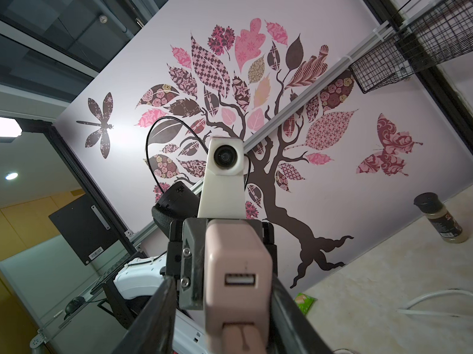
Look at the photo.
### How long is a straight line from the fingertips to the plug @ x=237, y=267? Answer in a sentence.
The plug @ x=237, y=267 sits 1.0 in from the gripper's fingertips.

